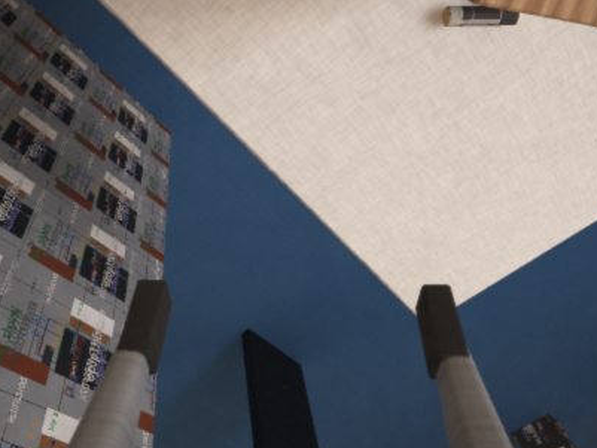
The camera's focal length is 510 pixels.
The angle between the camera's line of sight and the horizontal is 53 deg.
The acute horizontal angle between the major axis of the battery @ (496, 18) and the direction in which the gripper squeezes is 1 deg.
